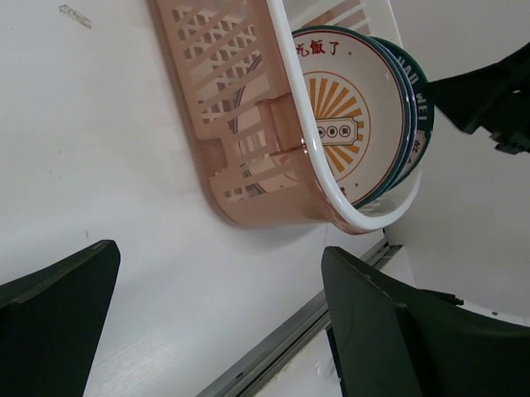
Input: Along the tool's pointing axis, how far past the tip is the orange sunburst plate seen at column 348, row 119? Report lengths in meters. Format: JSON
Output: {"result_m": 0.239}
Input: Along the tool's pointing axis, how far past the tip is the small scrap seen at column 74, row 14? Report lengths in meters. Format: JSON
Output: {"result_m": 0.278}
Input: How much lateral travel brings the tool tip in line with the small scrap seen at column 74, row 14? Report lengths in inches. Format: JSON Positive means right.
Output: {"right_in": -5.7}
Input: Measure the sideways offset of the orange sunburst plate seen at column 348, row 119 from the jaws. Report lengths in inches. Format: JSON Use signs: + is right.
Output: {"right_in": 4.8}
